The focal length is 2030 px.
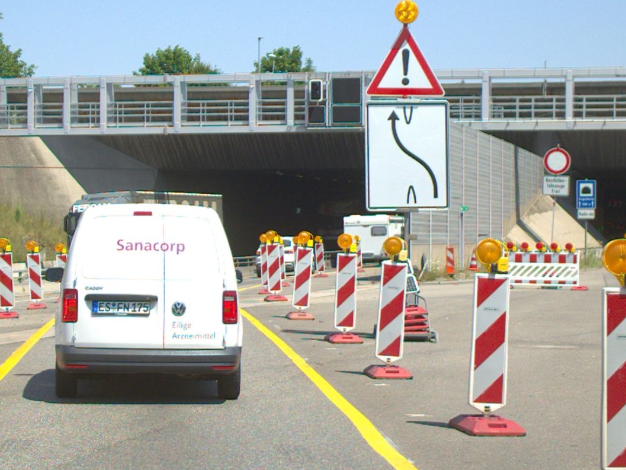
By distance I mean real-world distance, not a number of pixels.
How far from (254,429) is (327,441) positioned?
1.00 metres

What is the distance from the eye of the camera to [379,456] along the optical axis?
1462 centimetres

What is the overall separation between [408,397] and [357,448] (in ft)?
12.7

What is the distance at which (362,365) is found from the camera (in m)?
24.5

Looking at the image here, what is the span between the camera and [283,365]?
23880mm

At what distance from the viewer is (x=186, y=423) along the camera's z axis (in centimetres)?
1679

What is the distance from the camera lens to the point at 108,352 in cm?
1787

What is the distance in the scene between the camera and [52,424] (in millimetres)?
16579

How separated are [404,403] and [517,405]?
106 cm

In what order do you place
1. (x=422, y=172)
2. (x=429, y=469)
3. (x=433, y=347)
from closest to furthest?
(x=429, y=469) → (x=433, y=347) → (x=422, y=172)

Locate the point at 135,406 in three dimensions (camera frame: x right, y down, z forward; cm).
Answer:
(-161, 155, 1834)

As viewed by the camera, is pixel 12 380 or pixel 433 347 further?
pixel 433 347

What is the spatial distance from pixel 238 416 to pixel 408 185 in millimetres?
12975

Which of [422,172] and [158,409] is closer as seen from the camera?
[158,409]

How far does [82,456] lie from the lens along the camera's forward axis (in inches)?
561

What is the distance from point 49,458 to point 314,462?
186cm

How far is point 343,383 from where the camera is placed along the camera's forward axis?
21593mm

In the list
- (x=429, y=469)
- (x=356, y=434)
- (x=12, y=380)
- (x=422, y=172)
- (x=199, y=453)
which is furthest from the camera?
(x=422, y=172)

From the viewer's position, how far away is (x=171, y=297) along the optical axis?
17.9 meters

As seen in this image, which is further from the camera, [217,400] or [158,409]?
[217,400]

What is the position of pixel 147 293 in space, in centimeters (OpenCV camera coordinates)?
(-147, 51, 1790)

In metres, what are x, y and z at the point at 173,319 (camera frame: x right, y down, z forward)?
(-1.23, 0.75, 17.90)

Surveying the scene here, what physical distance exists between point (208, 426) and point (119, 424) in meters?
0.74
